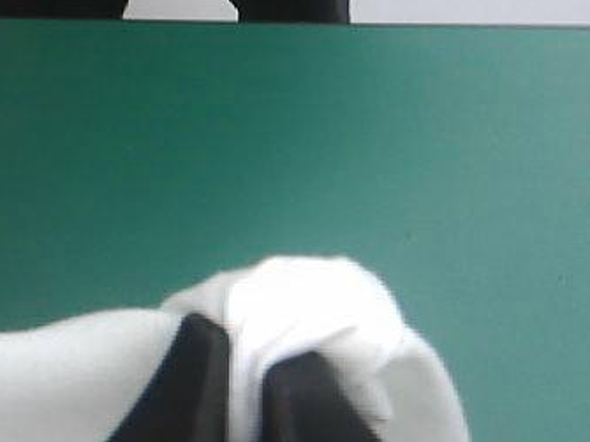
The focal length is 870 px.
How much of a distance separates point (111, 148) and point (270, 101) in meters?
0.091

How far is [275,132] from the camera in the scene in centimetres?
46.6

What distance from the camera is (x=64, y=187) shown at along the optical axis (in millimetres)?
445

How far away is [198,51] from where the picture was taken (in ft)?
1.622

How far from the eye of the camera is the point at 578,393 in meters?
0.396

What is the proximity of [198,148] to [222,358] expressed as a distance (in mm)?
361

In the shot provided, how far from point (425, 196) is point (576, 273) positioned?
0.078 metres

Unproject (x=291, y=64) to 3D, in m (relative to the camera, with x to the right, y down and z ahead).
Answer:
(-0.002, -0.089, 0.491)

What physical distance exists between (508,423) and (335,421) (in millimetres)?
316

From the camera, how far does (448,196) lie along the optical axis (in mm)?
446

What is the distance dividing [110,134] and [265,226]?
0.102 metres

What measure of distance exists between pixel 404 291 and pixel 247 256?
0.250 feet

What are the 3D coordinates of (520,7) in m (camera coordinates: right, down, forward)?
(0.320, -0.304, 1.249)

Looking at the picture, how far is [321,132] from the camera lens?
1.529 ft

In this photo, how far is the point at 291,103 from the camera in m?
0.477

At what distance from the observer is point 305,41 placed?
499 millimetres

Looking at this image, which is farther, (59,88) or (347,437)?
(59,88)

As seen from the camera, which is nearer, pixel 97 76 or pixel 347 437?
pixel 347 437

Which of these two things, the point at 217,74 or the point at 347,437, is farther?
the point at 217,74

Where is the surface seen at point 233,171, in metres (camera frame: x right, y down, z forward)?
(-0.032, -0.026, 0.452)

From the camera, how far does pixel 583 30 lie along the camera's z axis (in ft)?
1.651
